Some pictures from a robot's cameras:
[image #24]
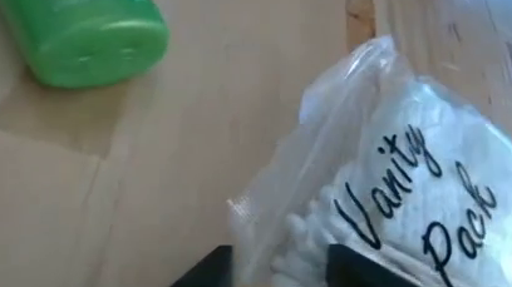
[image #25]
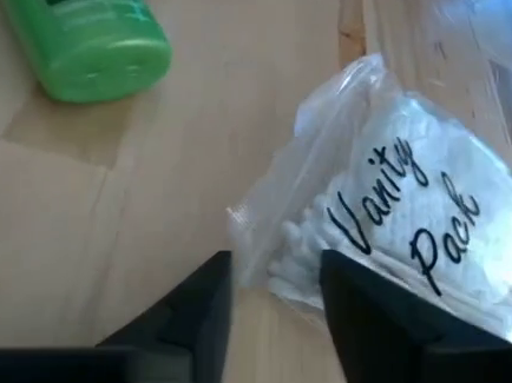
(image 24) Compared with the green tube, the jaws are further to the right in the image.
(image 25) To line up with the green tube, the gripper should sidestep left.
